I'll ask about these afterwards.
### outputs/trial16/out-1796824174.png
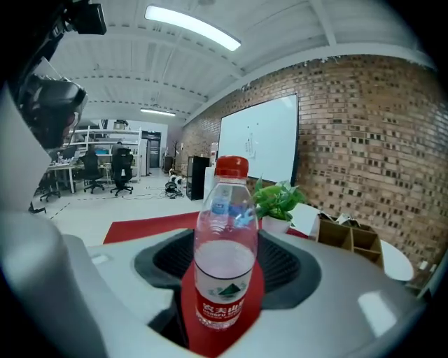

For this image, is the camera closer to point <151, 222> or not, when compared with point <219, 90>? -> Yes
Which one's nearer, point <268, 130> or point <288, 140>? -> Point <288, 140>
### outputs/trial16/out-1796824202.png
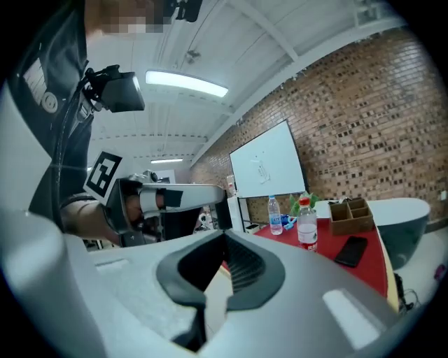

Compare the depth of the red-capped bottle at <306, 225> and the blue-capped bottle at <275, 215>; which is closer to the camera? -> The red-capped bottle
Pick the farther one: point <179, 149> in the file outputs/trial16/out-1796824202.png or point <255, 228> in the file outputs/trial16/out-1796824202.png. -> Point <179, 149> in the file outputs/trial16/out-1796824202.png
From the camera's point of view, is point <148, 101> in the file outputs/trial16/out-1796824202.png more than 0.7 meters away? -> Yes
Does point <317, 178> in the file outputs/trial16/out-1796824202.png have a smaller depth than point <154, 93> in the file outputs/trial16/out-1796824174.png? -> Yes
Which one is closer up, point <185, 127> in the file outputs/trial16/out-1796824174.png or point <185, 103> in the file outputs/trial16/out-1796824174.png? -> Point <185, 103> in the file outputs/trial16/out-1796824174.png
